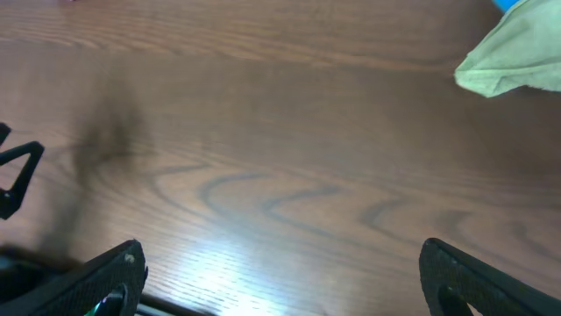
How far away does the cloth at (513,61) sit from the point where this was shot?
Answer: 33.4cm
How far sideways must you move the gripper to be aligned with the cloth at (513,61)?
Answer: right: 27.7cm
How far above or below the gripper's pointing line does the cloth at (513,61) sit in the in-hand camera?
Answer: up: 3.6cm
